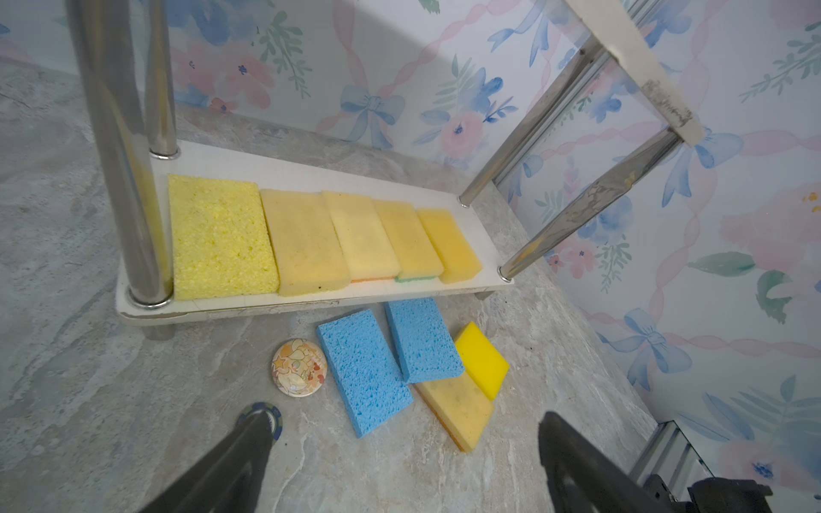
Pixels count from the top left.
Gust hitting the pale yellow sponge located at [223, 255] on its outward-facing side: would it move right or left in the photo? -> right
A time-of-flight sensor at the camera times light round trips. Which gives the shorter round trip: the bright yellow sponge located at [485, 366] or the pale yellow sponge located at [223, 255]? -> the pale yellow sponge
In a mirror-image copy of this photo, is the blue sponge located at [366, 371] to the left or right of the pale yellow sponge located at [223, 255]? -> left
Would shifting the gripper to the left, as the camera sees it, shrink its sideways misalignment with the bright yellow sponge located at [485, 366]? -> no
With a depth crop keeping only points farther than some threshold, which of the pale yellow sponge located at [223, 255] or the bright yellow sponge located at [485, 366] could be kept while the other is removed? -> the bright yellow sponge
